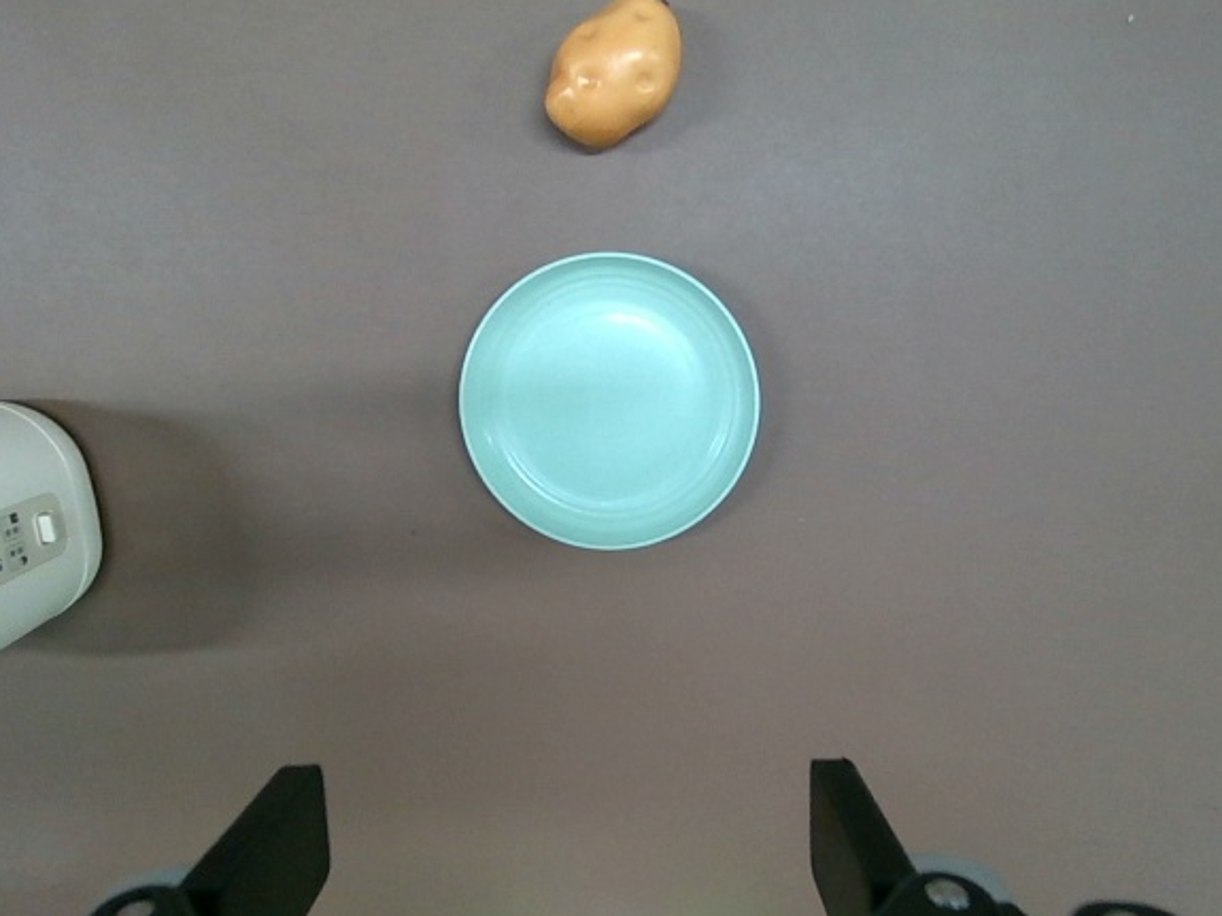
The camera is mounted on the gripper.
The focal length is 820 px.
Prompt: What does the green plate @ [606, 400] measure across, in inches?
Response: 7.9 in

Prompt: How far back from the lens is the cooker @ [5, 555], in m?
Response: 0.485 m

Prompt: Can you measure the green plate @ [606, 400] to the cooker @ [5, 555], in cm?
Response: 37.8 cm

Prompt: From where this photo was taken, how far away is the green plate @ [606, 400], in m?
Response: 0.558 m

